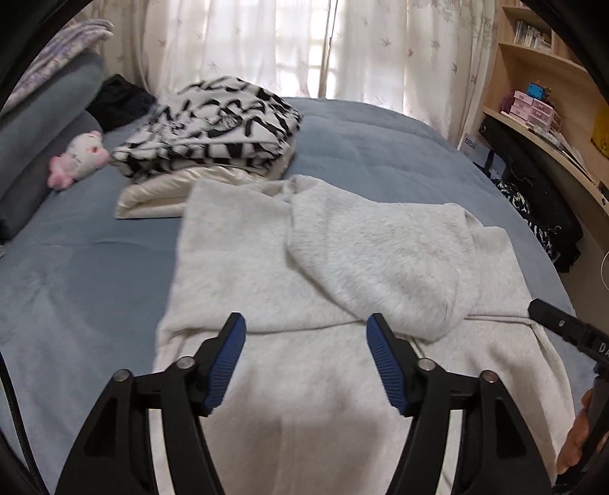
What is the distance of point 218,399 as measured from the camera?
6.9 centimetres

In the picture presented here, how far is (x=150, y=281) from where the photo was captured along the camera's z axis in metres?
0.256

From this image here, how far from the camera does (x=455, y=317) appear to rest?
0.225 meters

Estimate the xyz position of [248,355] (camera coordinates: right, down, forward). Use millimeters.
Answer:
(-51, 91, 200)

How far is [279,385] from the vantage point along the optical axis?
7.20 inches

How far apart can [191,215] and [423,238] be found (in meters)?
0.302

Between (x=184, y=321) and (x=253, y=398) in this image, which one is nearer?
(x=253, y=398)

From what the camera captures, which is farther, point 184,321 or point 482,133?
point 482,133

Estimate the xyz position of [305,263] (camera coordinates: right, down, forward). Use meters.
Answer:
(0.002, 0.006, 0.257)

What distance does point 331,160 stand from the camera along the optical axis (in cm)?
51.1

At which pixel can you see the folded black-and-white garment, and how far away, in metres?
(213, 126), 0.318 metres

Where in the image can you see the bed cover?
[76, 274]

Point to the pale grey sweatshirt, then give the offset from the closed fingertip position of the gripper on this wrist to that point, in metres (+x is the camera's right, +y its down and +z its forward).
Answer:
(343, 259), offset (0.044, -0.033, 0.122)

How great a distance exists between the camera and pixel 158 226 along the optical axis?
325 millimetres

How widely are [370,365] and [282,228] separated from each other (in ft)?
0.688

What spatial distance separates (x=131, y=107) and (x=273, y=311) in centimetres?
126.8

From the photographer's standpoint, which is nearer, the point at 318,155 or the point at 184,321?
the point at 184,321

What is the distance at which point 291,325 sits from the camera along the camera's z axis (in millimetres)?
228

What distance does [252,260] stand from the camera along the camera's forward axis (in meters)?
0.279

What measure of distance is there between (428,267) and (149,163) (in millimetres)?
418
